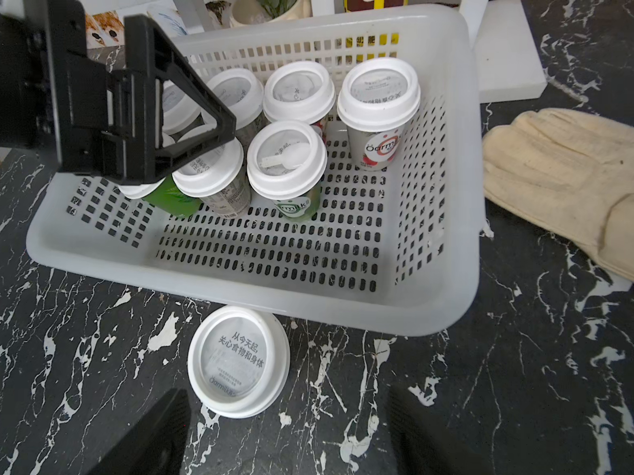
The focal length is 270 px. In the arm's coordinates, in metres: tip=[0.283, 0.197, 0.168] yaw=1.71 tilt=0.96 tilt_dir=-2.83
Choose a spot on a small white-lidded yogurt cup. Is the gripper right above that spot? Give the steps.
Small white-lidded yogurt cup: pixel (239, 348)
Going straight down, the gripper lands at: (331, 398)
Gap right in the image: about -0.057 m
Gap up in the image: about 0.030 m
Image right, in the arm's axes = (cos(yaw), sin(yaw)) = (cos(1.71), sin(1.71)) = (-0.139, 0.990)
Image up, in the arm's axes = (-sin(yaw), cos(yaw)) = (-0.990, -0.139)
Move = gap right * image right + gap up * image up = -0.057 * (-0.139, 0.990) + 0.030 * (-0.990, -0.139) = (-0.022, -0.061) m
Goal = tip + move = (0.283, 0.197) + (-0.022, -0.061) = (0.261, 0.136) m
Length of the move = sqrt((-0.022)^2 + (-0.061)^2) = 0.065 m
Lined up (within 0.02 m)? 0.065 >= 0.02, so no
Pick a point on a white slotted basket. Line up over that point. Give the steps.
White slotted basket: pixel (376, 267)
Going straight down, the gripper lands at: (331, 398)
Gap right in the image: about 0.050 m
Gap up in the image: about 0.104 m
Image right, in the arm's axes = (cos(yaw), sin(yaw)) = (cos(1.71), sin(1.71)) = (-0.139, 0.990)
Image up, in the arm's axes = (-sin(yaw), cos(yaw)) = (-0.990, -0.139)
Move = gap right * image right + gap up * image up = 0.050 * (-0.139, 0.990) + 0.104 * (-0.990, -0.139) = (-0.110, 0.035) m
Goal = tip + move = (0.283, 0.197) + (-0.110, 0.035) = (0.173, 0.232) m
Length of the move = sqrt((-0.110)^2 + 0.035^2) = 0.115 m
Lined up before the move (within 0.02 m)? 0.115 >= 0.02, so no
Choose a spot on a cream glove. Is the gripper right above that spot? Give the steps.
Cream glove: pixel (581, 174)
Going straight down, the gripper lands at: (331, 398)
Gap right in the image: about 0.237 m
Gap up in the image: about 0.170 m
Image right, in the arm's axes = (cos(yaw), sin(yaw)) = (cos(1.71), sin(1.71)) = (-0.139, 0.990)
Image up, in the arm's axes = (-sin(yaw), cos(yaw)) = (-0.990, -0.139)
Move = gap right * image right + gap up * image up = 0.237 * (-0.139, 0.990) + 0.170 * (-0.990, -0.139) = (-0.201, 0.211) m
Goal = tip + move = (0.283, 0.197) + (-0.201, 0.211) = (0.082, 0.408) m
Length of the move = sqrt((-0.201)^2 + 0.211^2) = 0.291 m
Lined up (within 0.02 m)? 0.291 >= 0.02, so no
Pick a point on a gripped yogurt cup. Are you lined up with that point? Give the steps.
Gripped yogurt cup: pixel (298, 88)
Going straight down, the gripper lands at: (331, 398)
Gap right in the image: about -0.008 m
Gap up in the image: about 0.255 m
Image right, in the arm's axes = (cos(yaw), sin(yaw)) = (cos(1.71), sin(1.71)) = (-0.139, 0.990)
Image up, in the arm's axes = (-sin(yaw), cos(yaw)) = (-0.990, -0.139)
Move = gap right * image right + gap up * image up = -0.008 * (-0.139, 0.990) + 0.255 * (-0.990, -0.139) = (-0.251, -0.043) m
Goal = tip + move = (0.283, 0.197) + (-0.251, -0.043) = (0.032, 0.154) m
Length of the move = sqrt((-0.251)^2 + (-0.043)^2) = 0.255 m
Lined up (within 0.02 m)? 0.255 >= 0.02, so no
